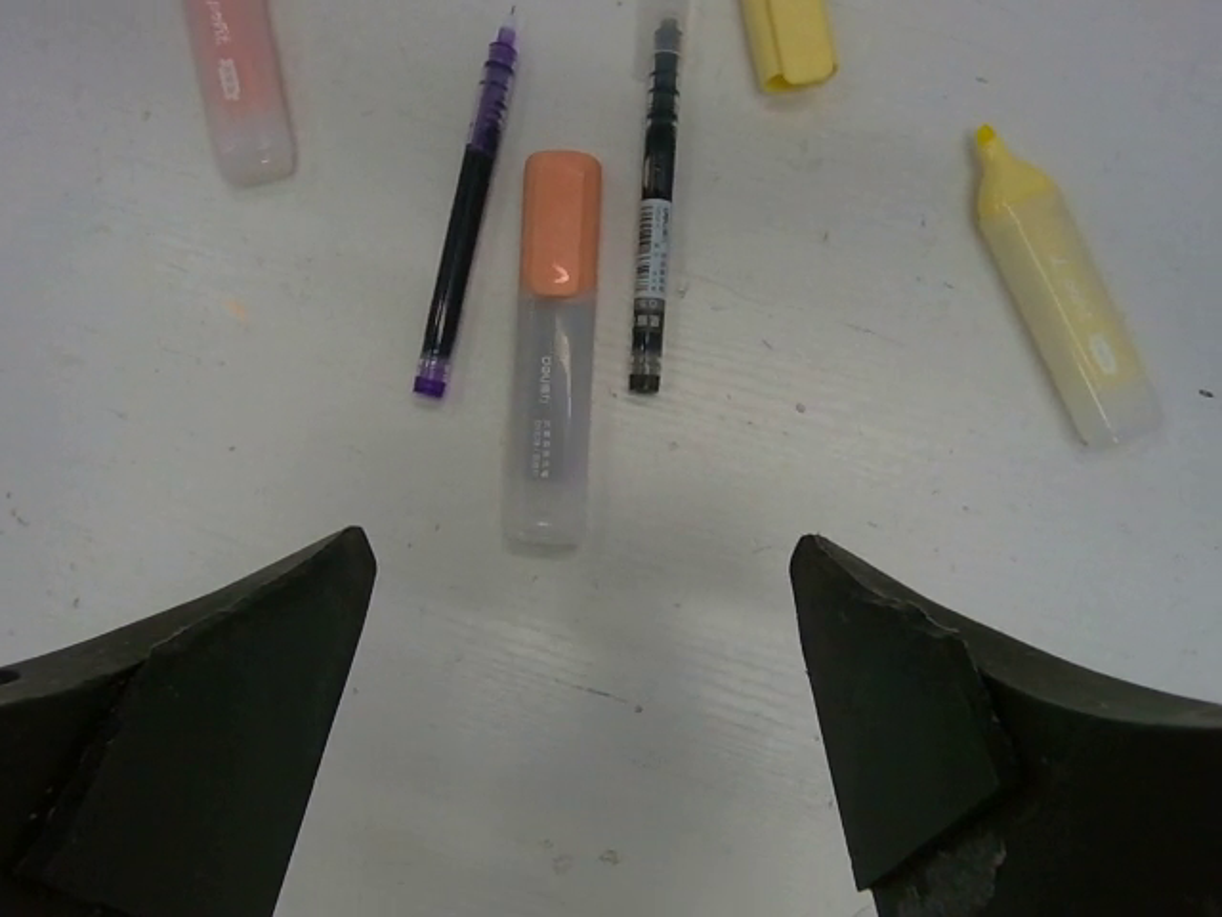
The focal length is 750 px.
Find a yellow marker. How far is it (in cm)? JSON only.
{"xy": [1041, 253], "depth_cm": 21.8}
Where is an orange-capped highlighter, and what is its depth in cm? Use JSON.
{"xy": [562, 199], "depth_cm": 21.8}
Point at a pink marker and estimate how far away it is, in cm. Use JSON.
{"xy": [231, 29], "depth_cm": 22.3}
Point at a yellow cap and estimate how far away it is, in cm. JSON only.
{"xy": [799, 33], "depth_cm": 21.5}
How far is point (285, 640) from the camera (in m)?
0.114
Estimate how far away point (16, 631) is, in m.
0.241
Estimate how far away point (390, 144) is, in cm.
23.5
